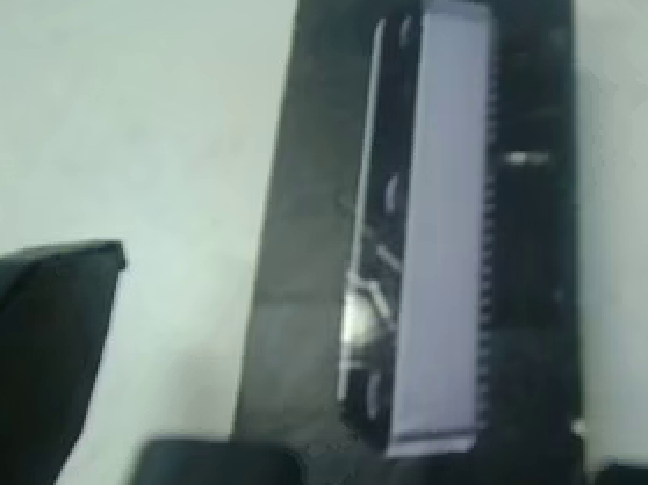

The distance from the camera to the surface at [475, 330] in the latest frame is 109 mm.
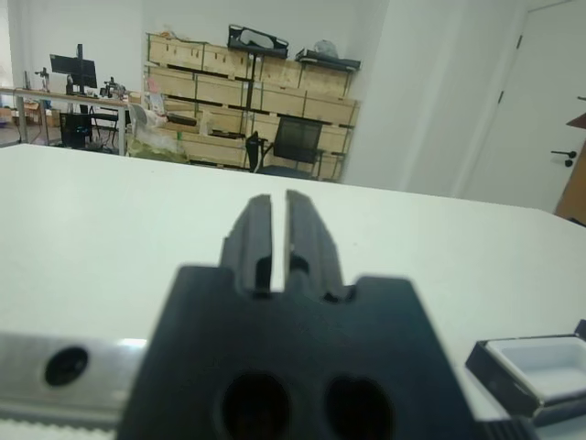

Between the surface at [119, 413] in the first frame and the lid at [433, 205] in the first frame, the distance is 77 mm.
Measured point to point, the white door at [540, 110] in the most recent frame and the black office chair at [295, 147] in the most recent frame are 1908 mm apart.
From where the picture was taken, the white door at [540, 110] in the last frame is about 1939 mm away.
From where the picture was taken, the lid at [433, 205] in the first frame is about 121 mm away.
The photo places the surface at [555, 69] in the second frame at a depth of 1845 mm.
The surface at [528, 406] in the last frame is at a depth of 146 mm.
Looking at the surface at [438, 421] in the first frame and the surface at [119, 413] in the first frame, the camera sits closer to the surface at [438, 421] in the first frame.
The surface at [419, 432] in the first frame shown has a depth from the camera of 103 mm.
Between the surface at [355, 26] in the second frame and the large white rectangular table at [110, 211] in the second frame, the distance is 3430 mm.
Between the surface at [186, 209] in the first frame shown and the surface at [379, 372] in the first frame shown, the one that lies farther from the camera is the surface at [186, 209] in the first frame shown.
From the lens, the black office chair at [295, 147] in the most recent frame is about 2610 mm away.
